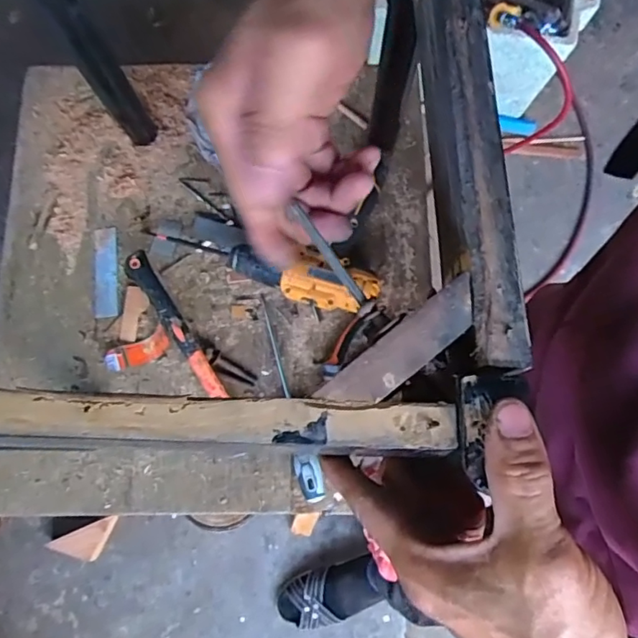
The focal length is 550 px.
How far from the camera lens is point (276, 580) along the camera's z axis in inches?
42.88

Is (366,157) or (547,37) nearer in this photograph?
(366,157)

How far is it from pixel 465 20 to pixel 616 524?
0.970 ft

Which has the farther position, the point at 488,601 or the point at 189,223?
the point at 189,223

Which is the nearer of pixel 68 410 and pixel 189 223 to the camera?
pixel 68 410

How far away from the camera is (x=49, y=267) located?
71.5cm

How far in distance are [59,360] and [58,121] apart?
0.336 m

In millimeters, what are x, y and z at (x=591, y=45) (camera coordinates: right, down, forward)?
(670, -672, 1347)

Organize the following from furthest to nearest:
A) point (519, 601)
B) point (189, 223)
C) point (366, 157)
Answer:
point (189, 223) → point (366, 157) → point (519, 601)

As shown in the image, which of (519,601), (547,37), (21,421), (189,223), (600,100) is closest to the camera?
(519,601)

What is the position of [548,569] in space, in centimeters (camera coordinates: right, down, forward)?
(8.8, 9.5, 20.9)

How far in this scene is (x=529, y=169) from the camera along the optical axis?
1305 mm

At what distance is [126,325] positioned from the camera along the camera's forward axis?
0.696 meters

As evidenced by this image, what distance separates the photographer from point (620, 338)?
0.292 metres

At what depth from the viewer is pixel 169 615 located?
3.546 feet

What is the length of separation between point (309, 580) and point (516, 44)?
3.627 ft

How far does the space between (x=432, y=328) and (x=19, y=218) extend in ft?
2.240

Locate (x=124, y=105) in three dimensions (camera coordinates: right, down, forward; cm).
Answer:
(-23.3, -25.6, 65.7)

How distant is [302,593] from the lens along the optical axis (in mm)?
1043

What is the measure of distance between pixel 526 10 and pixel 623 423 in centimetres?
99.5

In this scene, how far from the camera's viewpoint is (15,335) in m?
0.700

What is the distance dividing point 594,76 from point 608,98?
0.065 metres

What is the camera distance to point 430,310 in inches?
10.24
